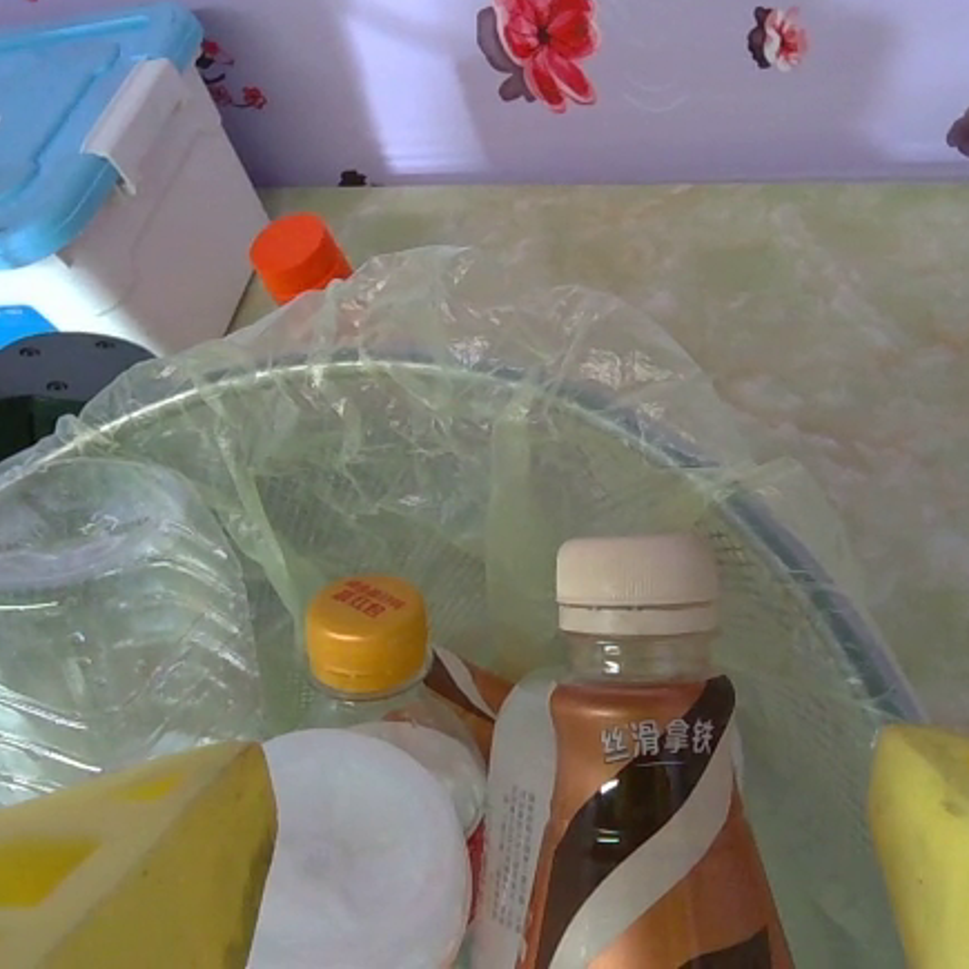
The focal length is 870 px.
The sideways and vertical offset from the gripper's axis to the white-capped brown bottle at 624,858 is 11 millimetres right and 62 millimetres down.
